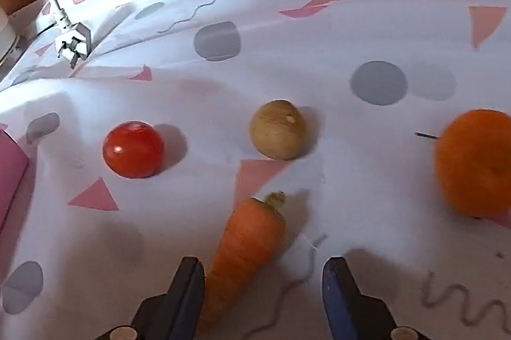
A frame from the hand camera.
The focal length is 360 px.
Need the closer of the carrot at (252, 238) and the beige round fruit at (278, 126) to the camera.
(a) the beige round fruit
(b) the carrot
(b)

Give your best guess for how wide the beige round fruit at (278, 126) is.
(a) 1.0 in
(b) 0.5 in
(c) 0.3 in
(a)

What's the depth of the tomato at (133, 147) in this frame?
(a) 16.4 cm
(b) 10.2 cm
(a)

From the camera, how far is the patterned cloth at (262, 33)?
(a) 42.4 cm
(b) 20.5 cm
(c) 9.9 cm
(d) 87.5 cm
(b)

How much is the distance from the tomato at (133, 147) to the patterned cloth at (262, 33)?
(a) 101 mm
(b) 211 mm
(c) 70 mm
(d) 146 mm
(a)

